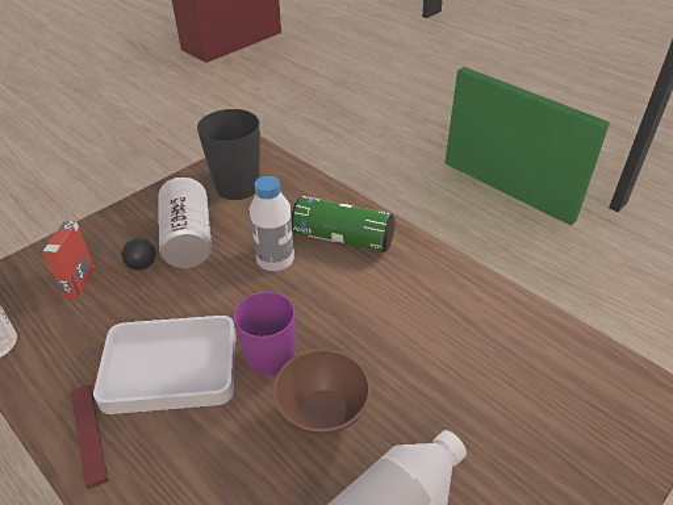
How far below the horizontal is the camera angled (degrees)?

about 43°

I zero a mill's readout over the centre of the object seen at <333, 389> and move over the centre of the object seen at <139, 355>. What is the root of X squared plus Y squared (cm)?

about 18.2 cm

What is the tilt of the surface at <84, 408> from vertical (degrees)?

about 89°

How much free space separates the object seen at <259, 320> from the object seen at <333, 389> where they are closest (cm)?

about 1.5 cm

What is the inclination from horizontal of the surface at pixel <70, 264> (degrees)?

about 90°

